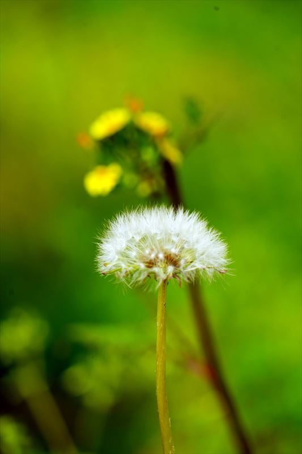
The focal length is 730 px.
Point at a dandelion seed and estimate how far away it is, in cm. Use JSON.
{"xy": [161, 246], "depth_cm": 20.5}
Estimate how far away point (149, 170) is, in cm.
30.3
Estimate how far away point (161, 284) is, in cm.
19.2
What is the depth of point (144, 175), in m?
0.303
